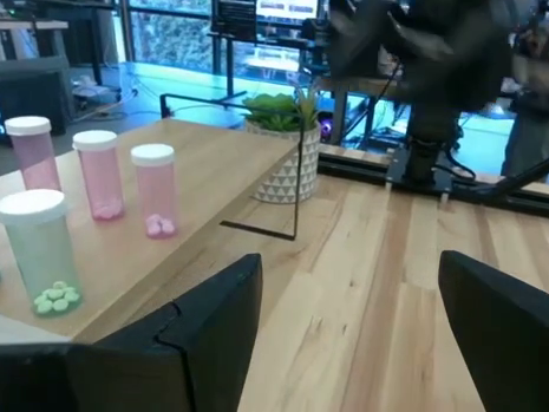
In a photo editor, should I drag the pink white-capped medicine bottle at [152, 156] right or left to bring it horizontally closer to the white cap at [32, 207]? Left
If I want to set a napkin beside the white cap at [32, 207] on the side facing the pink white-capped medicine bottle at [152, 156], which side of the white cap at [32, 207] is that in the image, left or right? Right
